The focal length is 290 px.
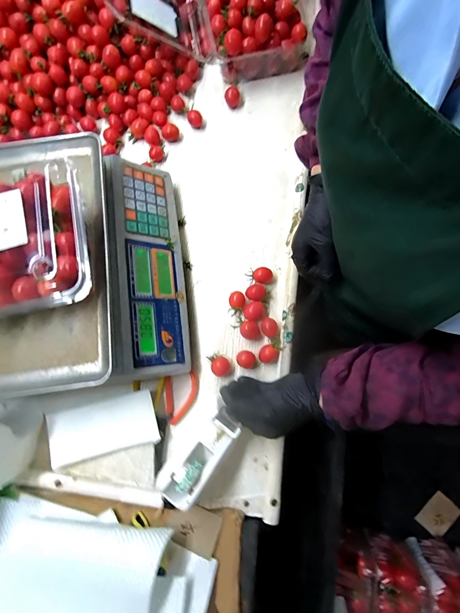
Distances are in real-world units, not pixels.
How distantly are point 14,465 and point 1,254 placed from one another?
291 millimetres

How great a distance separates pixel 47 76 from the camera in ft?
1.66

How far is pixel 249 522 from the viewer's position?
410mm

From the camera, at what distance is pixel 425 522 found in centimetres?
55.3

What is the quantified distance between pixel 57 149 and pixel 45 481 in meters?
0.47

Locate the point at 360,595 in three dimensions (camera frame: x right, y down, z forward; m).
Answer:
(0.187, 0.416, 0.419)

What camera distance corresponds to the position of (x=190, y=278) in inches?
18.94

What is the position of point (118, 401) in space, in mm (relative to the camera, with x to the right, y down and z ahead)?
(-164, 140, 428)

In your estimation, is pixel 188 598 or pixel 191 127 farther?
pixel 191 127

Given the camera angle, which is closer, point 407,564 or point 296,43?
point 407,564

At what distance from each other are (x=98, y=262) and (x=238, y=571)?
45.4cm

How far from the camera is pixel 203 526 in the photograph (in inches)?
15.85

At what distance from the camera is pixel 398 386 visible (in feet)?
0.98

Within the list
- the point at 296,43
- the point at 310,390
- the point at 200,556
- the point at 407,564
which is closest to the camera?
the point at 310,390

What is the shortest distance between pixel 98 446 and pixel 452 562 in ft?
1.92

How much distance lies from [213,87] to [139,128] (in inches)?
6.85

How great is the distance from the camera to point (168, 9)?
20.05 inches

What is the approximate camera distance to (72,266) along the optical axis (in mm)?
310

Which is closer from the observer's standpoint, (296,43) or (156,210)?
(156,210)

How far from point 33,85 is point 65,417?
0.57m

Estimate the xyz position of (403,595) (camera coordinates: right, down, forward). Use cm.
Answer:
(25.4, 42.4, 42.7)

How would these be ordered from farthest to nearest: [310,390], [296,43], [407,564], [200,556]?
[296,43] → [407,564] → [200,556] → [310,390]

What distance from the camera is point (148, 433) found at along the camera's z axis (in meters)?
0.41
